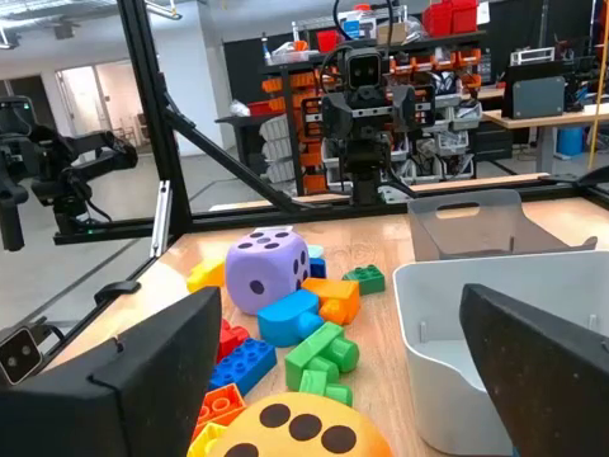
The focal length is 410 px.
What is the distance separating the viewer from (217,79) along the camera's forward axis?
15.268 ft

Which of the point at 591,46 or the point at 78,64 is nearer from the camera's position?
the point at 591,46

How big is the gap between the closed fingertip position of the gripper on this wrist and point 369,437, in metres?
0.122

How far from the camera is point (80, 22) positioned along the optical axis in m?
4.572

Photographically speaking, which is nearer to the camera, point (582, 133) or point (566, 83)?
point (566, 83)

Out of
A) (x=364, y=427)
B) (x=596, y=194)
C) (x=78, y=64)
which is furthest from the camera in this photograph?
(x=78, y=64)

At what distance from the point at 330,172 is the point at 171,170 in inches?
70.85

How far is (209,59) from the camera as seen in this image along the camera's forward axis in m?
4.577

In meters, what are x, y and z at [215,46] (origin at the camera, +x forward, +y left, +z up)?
(4.612, 1.008, 2.044)

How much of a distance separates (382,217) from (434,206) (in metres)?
0.184

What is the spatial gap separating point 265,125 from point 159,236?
2.326m

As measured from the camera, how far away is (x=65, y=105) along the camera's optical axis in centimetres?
480.0

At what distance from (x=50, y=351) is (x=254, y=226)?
0.407 metres

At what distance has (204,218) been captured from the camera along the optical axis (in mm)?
823

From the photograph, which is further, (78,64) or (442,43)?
(78,64)

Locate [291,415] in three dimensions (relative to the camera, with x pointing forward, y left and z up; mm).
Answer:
(214, 7, -98)

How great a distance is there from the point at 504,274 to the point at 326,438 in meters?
0.261

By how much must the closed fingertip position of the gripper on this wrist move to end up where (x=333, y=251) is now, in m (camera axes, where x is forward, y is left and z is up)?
(0.512, -0.033, -0.016)

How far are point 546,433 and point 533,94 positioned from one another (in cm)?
242.5

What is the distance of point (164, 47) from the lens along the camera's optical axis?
466.7cm

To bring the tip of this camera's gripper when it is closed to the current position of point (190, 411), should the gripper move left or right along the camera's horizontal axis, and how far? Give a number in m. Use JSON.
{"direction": "left", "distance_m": 0.033}

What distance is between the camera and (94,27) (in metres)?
4.597

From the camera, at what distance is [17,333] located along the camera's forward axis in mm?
399

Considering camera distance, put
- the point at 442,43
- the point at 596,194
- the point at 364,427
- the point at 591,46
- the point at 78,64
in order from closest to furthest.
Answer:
the point at 364,427, the point at 596,194, the point at 442,43, the point at 591,46, the point at 78,64

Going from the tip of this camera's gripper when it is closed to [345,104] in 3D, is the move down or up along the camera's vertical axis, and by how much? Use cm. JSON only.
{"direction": "up", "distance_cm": 18.1}

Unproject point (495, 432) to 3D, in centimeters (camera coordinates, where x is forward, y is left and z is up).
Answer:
(24.6, -11.5, -12.3)

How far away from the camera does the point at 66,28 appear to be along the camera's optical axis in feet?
14.997
